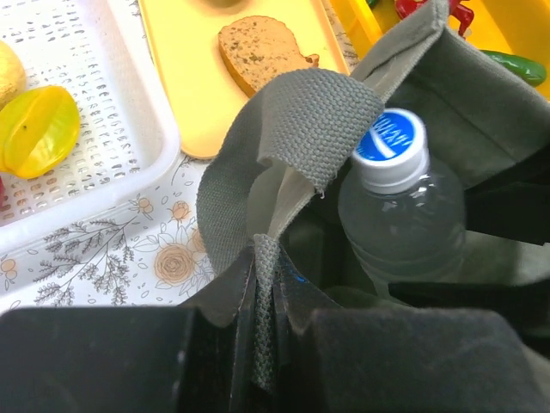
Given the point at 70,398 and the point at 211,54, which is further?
the point at 211,54

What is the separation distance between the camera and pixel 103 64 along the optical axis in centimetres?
38.1

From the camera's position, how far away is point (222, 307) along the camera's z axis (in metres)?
0.078

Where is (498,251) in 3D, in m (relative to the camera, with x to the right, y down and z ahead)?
(0.140, 0.026, 0.203)

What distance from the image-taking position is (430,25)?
12.4 centimetres

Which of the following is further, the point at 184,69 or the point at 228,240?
the point at 184,69

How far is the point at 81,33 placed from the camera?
385 millimetres

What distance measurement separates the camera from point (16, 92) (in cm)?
32.5

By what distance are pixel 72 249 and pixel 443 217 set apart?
32.8cm

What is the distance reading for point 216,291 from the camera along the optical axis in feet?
0.297

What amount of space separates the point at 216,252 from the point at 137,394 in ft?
0.507

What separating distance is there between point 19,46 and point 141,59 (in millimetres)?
205

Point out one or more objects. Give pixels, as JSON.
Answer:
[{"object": "lobster", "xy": [406, 7]}]

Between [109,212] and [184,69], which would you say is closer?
[109,212]

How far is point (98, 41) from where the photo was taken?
1.268 ft

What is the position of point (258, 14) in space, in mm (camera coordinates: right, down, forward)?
(-13, -245, 420)

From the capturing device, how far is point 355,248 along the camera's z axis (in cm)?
19.5

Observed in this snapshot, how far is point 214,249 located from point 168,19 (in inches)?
13.59
